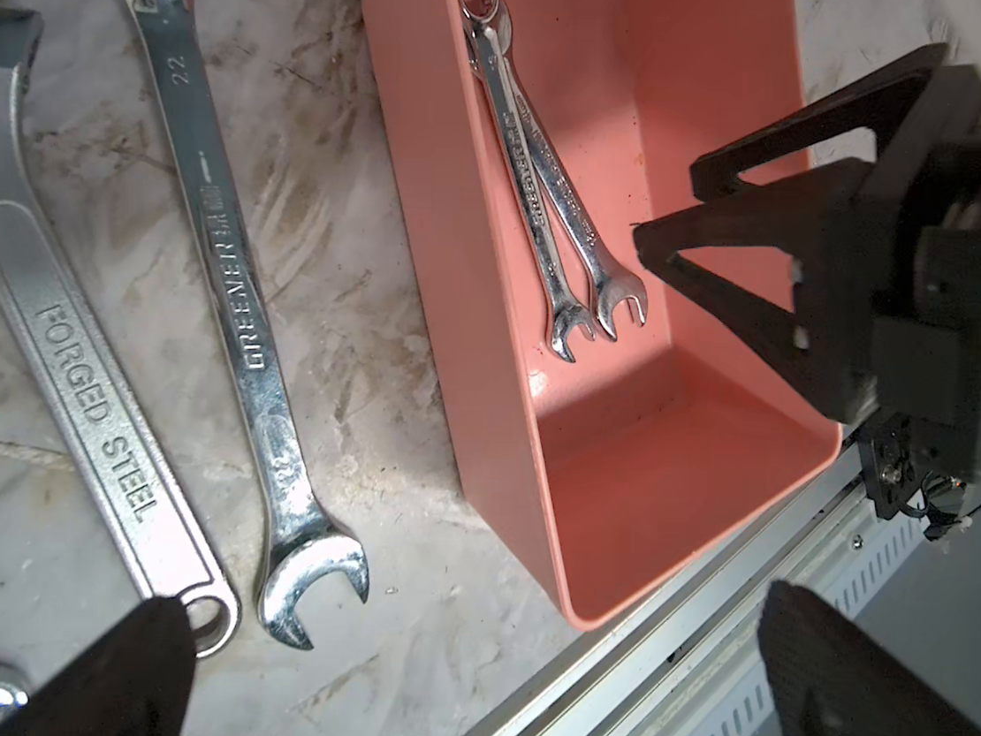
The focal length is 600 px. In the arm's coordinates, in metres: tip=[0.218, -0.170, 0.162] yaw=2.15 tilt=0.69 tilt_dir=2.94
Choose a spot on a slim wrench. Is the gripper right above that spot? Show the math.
Slim wrench: pixel (567, 316)
Where the gripper would land: (281, 427)
Offset right in the picture ≈ 0.128 m
Offset up in the picture ≈ 0.035 m
Picture right, in the arm's axes = (cos(yaw), sin(yaw)) = (cos(2.15), sin(2.15)) = (-0.547, 0.837)
Picture up, in the arm's axes = (-sin(yaw), cos(yaw)) = (-0.837, -0.547)
Move = offset right × picture right + offset up × picture up = 0.128 × (-0.547, 0.837) + 0.035 × (-0.837, -0.547) = (-0.099, 0.088) m
Target = tip + move = (0.218, -0.170) + (-0.099, 0.088) = (0.119, -0.082) m
Distance to move = √((-0.099)² + 0.088²) = 0.132 m
Lined up (within 0.02 m)? 0.132 ≥ 0.02, so no
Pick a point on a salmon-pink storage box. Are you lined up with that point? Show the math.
Salmon-pink storage box: pixel (620, 456)
Where the gripper would land: (281, 427)
Offset right in the picture ≈ 0.156 m
Offset up in the picture ≈ -0.029 m
Picture right, in the arm's axes = (cos(yaw), sin(yaw)) = (cos(2.15), sin(2.15)) = (-0.547, 0.837)
Picture up, in the arm's axes = (-sin(yaw), cos(yaw)) = (-0.837, -0.547)
Move = offset right × picture right + offset up × picture up = 0.156 × (-0.547, 0.837) + (-0.029) × (-0.837, -0.547) = (-0.061, 0.146) m
Target = tip + move = (0.218, -0.170) + (-0.061, 0.146) = (0.157, -0.024) m
Distance to move = √((-0.061)² + 0.146²) = 0.158 m
Lined up (within 0.02 m)? 0.158 ≥ 0.02, so no
